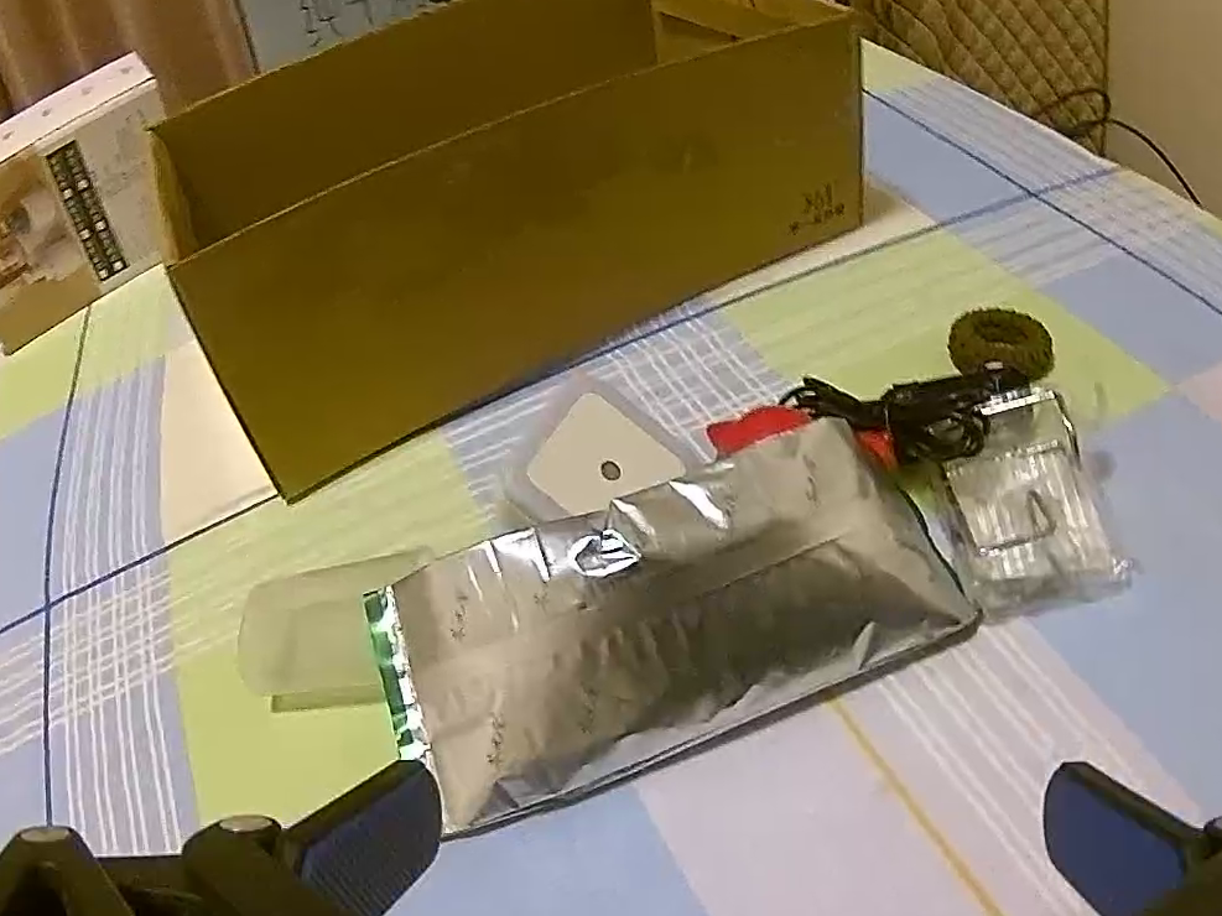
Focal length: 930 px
### Give an estimate of the overall length of the silver foil bag at pixel (551, 661). Use cm. A rough figure will do. Reply in plain English.
Best guess, 18 cm.

### Is the silver foil bag at pixel (551, 661)'s width under 17 cm? True or false?
True

### Between the silver foil bag at pixel (551, 661) and the brown cardboard box at pixel (420, 214), how far is it (cm)? A rough figure will do. Reply in plain English.
They're about 19 cm apart.

### Distance of the brown cardboard box at pixel (420, 214) from the lens (cm)? A rough figure will do. Reply in plain English.
Close to 33 cm.

